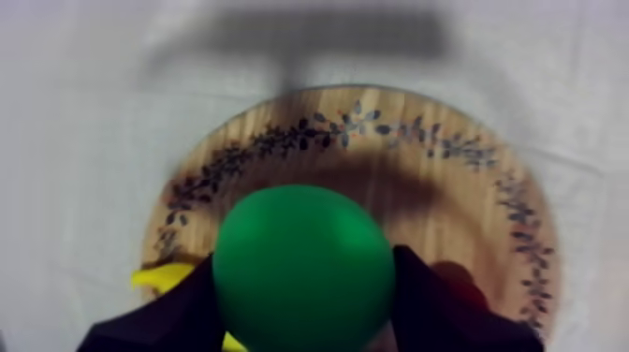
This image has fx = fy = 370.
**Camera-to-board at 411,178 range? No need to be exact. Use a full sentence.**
The camera is separated from the board at 411,178 by 22 cm.

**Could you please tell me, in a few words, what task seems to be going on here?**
Gripping a rounded object

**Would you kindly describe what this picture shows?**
A smooth green rounded object is between dark gripper fingers above a round wooden surface decorated with a ring of leafy sprigs, with something yellow and something reddish partly visible nearby.

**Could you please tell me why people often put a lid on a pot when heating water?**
A lid keeps heat and steam in, so the water boils faster.

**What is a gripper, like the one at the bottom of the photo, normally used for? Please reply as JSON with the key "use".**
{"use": "grasping and holding objects"}

